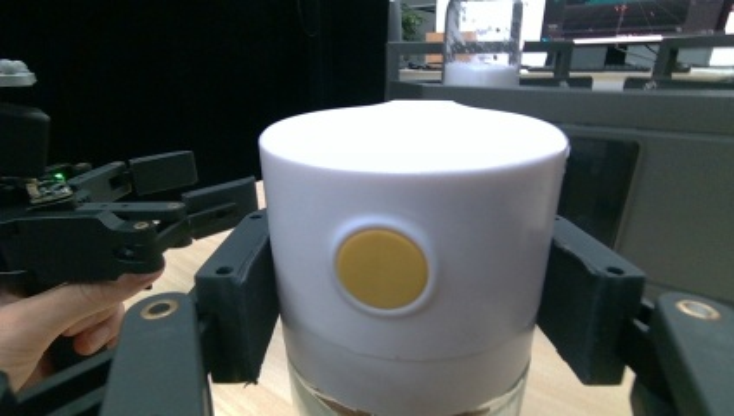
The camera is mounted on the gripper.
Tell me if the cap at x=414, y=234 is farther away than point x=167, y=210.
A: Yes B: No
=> B: No
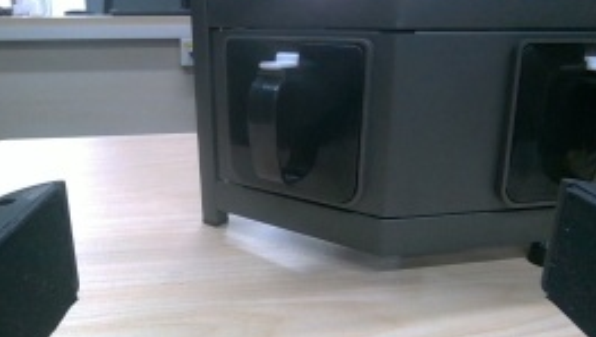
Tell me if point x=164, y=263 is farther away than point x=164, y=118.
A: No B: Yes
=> A: No
